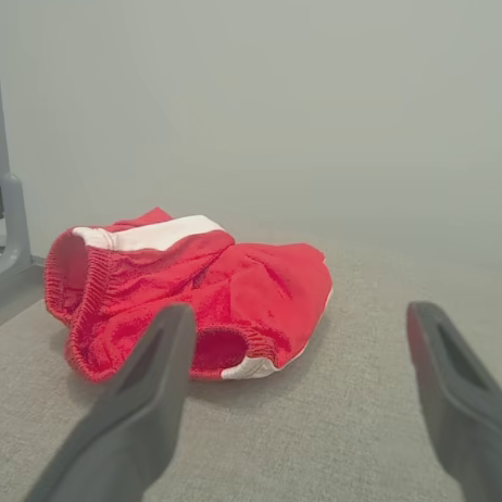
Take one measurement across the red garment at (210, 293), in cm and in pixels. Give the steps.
Physical span ≈ 17.5 cm
Opposite edges: (46, 295), (329, 293)
Span in pixels = √((329 − 46)² + (295 − 293)²) = 283 px
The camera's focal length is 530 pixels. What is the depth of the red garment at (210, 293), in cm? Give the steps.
Distance from the camera = focal length × physical span ÷ span in pixels = 530 × 17.5 ÷ 283 = 32.8 cm
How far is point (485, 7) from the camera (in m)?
0.673
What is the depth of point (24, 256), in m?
1.057
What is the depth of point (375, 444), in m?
0.274
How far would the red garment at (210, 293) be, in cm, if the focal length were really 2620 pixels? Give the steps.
Distance from the camera = focal length × physical span ÷ span in pixels = 2620 × 17.5 ÷ 283 = 162.0 cm
